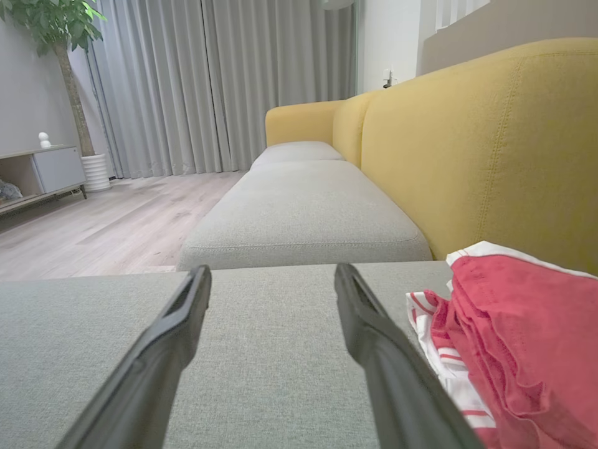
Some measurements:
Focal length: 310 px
Q: I need to know which is nearer the camera, point column 26, row 312 or point column 576, row 353.
A: The nearer one is point column 576, row 353.
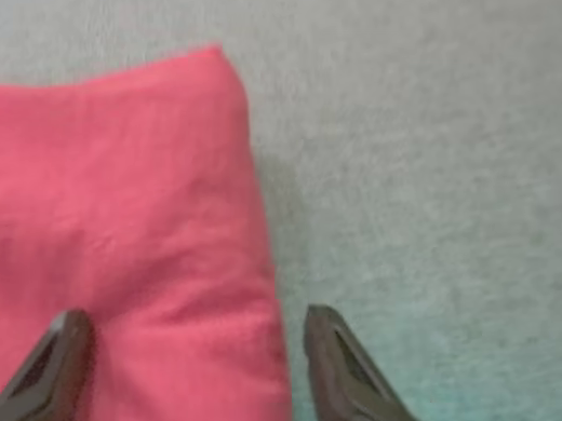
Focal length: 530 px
Q: I need to know which is nearer the camera, point column 99, row 333 or point column 291, row 39.
A: The nearer one is point column 99, row 333.
